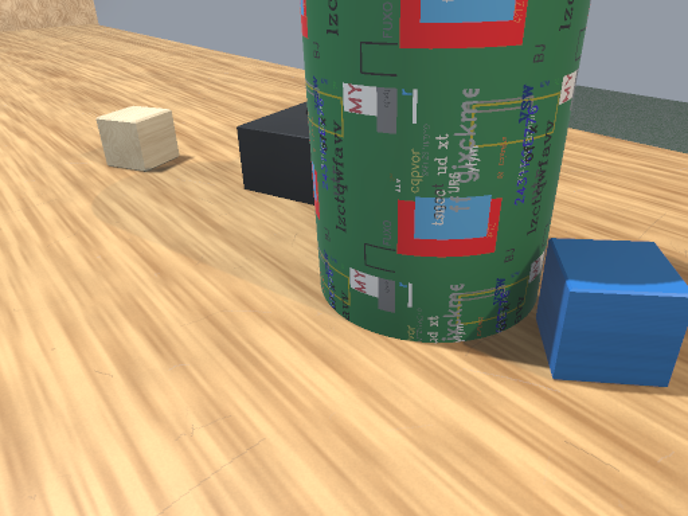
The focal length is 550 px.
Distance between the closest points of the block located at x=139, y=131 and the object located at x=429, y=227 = 18.1cm
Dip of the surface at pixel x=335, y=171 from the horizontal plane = 89°
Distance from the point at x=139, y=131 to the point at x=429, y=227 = 25.8cm
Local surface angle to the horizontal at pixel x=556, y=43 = 89°
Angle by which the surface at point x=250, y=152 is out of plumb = 0°
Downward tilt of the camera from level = 29°
